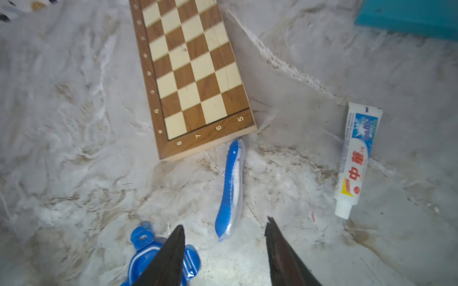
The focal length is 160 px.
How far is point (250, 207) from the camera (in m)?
0.19
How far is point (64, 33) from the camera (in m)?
0.33
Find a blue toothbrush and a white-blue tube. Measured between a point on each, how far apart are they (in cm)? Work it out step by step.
Blue toothbrush: pixel (230, 188), depth ~ 18.2 cm
White-blue tube: pixel (356, 158), depth ~ 14.8 cm
Gap in the image plane ~ 12.1 cm
Depth gap = 18.2 - 14.8 = 3.4 cm
Straight-line distance = sqrt(gap in the image plane**2 + depth gap**2) = sqrt(12.1**2 + 3.4**2) = 12.6 cm
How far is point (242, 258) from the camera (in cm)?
18.4
